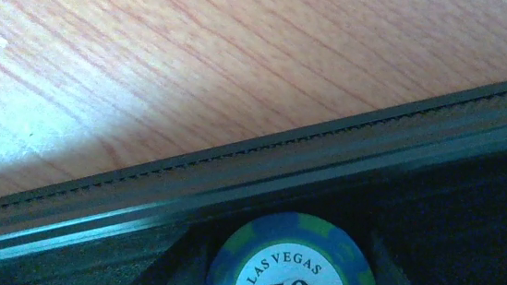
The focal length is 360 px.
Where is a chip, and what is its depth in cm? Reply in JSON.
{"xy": [290, 277], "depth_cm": 7.9}
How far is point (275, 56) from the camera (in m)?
0.091
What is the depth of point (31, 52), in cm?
8.9
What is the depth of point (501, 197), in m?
0.096
